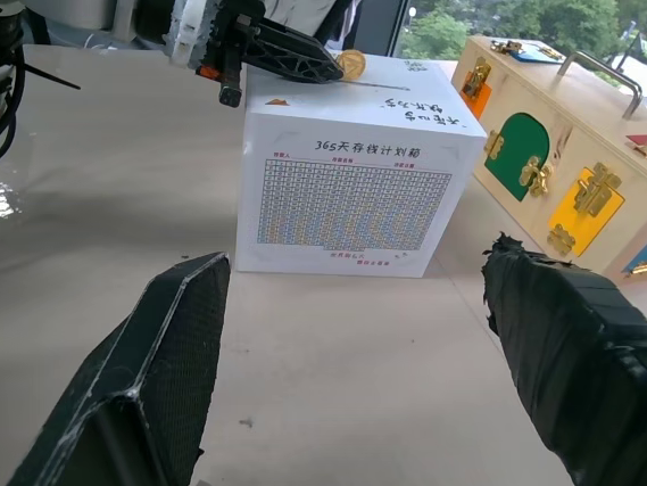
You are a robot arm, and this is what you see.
Operator: Give me the depth of the spot at (359, 304).
Robot: about 14.0 in
Operator: Give me the depth of the box seen at (349, 197).
Robot: about 12.6 in
Operator: Give me the depth of the spot at (621, 219).
Robot: about 14.5 in
Operator: Give me the depth of the spot at (401, 237).
Robot: about 13.8 in
